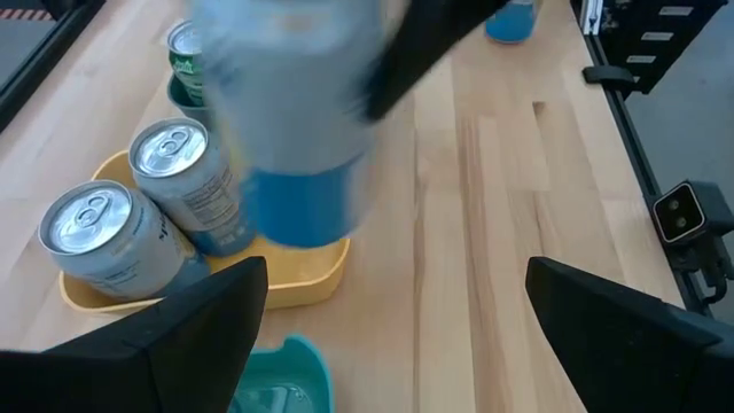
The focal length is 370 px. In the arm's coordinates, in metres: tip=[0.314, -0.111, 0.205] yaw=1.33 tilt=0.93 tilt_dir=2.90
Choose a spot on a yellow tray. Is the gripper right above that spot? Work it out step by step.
Yellow tray: pixel (304, 270)
Going straight down, the gripper lands at: (384, 386)
Offset right in the picture ≈ -0.070 m
Offset up in the picture ≈ 0.097 m
Picture right, in the arm's axes = (cos(yaw), sin(yaw)) = (cos(1.33), sin(1.33)) = (0.238, 0.971)
Picture up, in the arm's axes = (-sin(yaw), cos(yaw)) = (-0.971, 0.238)
Move = offset right × picture right + offset up × picture up = -0.070 × (0.238, 0.971) + 0.097 × (-0.971, 0.238) = (-0.111, -0.045) m
Target = tip + move = (0.314, -0.111) + (-0.111, -0.045) = (0.203, -0.156) m
Length of the move = √((-0.111)² + (-0.045)²) = 0.120 m
Lined up (within 0.02 m)? 0.120 ≥ 0.02, so no
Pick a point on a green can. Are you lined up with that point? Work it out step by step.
Green can: pixel (185, 41)
Going straight down, the gripper lands at: (384, 386)
Offset right in the picture ≈ -0.170 m
Offset up in the picture ≈ 0.253 m
Picture right, in the arm's axes = (cos(yaw), sin(yaw)) = (cos(1.33), sin(1.33)) = (0.238, 0.971)
Picture up, in the arm's axes = (-sin(yaw), cos(yaw)) = (-0.971, 0.238)
Move = offset right × picture right + offset up × picture up = -0.170 × (0.238, 0.971) + 0.253 × (-0.971, 0.238) = (-0.286, -0.105) m
Target = tip + move = (0.314, -0.111) + (-0.286, -0.105) = (0.028, -0.216) m
Length of the move = √((-0.286)² + (-0.105)²) = 0.305 m
Lined up (within 0.02 m)? 0.305 ≥ 0.02, so no
